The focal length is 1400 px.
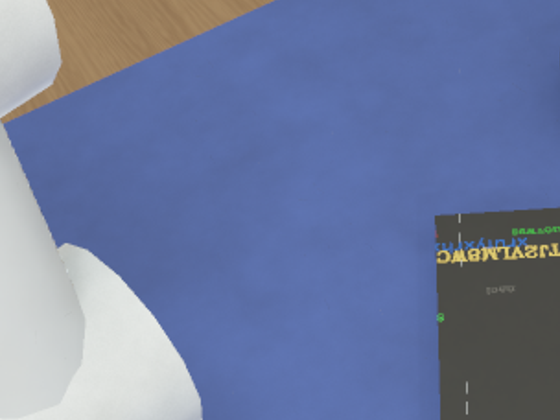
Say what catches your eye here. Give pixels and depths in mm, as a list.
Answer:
- book (553, 343): 775 mm

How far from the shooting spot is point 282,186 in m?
0.910

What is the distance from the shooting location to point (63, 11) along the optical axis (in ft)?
7.695

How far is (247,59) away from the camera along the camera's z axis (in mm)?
1008

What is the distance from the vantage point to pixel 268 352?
814 mm

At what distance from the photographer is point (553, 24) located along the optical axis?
985mm

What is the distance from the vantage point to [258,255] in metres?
0.870

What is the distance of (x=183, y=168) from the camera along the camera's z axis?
93.7cm
